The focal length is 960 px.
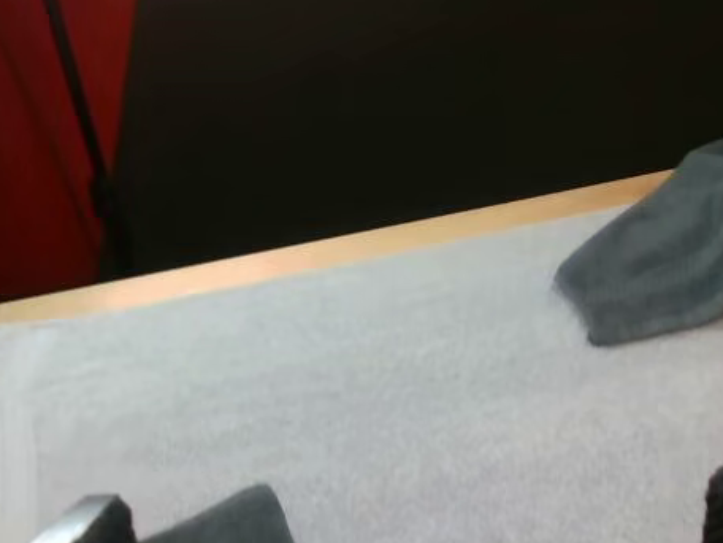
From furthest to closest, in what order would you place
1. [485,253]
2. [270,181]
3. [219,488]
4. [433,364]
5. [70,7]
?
1. [270,181]
2. [70,7]
3. [485,253]
4. [433,364]
5. [219,488]

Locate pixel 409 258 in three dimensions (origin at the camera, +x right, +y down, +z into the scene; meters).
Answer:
(0.045, -0.013, 0.896)

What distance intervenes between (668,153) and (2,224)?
919mm

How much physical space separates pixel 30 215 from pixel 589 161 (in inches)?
30.04

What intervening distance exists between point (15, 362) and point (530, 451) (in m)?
0.448

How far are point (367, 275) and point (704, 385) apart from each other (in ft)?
1.042

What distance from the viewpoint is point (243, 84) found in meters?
1.266

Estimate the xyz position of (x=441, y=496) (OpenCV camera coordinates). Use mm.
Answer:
(52, 146, 623)

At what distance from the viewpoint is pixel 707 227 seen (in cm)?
81.1

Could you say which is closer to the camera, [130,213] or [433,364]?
[433,364]

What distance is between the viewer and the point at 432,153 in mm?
1335

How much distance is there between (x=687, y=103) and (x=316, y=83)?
0.518 metres

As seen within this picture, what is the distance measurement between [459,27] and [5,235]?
25.65 inches

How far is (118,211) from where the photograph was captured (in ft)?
4.298

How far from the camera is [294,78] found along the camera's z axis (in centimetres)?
126.6

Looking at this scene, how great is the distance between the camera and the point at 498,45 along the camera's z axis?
1.278 metres

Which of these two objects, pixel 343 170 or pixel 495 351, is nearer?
pixel 495 351

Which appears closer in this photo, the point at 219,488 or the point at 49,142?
the point at 219,488

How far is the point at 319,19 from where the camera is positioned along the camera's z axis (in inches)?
48.56

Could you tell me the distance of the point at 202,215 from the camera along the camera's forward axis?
4.399 ft

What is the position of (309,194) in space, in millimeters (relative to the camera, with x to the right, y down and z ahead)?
(-71, -106, 1338)

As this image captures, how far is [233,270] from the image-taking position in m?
0.922

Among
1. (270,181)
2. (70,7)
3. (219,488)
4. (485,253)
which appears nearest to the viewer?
(219,488)
